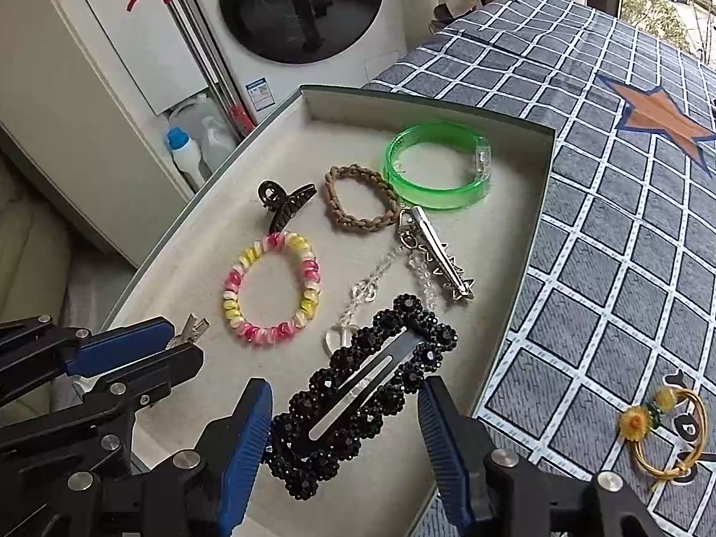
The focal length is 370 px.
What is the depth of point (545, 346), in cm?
17.5
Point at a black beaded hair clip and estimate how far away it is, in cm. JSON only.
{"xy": [297, 459], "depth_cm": 11.4}
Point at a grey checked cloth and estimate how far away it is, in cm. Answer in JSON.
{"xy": [651, 275], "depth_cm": 17.5}
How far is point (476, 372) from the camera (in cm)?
17.2
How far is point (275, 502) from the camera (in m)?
0.17
